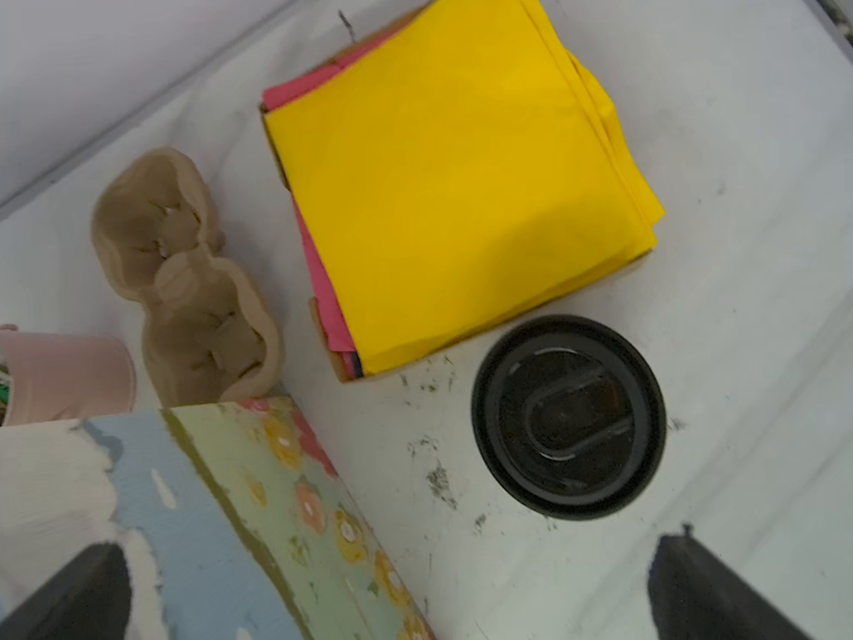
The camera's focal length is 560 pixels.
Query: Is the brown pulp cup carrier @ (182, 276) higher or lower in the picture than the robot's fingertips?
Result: higher
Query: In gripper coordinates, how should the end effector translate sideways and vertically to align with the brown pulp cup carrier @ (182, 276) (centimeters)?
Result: left by 14.8 cm / down by 12.0 cm
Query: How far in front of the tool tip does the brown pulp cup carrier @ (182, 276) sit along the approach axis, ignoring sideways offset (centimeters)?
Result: 30.8 cm
